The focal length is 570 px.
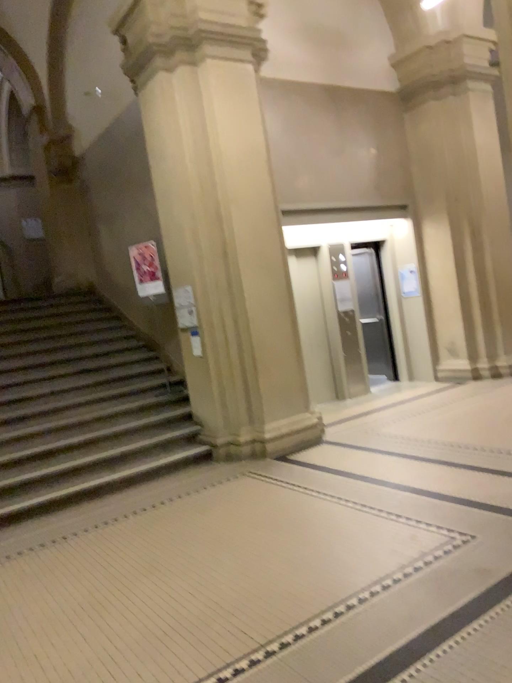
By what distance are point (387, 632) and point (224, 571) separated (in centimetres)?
111

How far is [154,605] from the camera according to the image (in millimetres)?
2996

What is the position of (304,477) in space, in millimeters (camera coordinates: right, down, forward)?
(418, 1218, 4805)

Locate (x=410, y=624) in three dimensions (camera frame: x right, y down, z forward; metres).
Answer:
(0.68, 1.27, 2.48)

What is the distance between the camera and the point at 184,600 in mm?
3002

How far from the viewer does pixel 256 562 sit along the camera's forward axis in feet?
10.8

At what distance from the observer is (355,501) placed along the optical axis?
4070mm

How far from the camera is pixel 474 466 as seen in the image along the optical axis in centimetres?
441

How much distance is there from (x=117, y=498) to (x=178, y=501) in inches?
24.7

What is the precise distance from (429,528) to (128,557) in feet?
6.29

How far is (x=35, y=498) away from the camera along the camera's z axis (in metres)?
4.77

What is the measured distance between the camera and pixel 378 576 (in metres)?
2.93

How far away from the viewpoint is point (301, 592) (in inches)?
114

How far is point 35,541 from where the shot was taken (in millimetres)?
4230

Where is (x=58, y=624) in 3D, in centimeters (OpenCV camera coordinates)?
(-103, 152, 296)
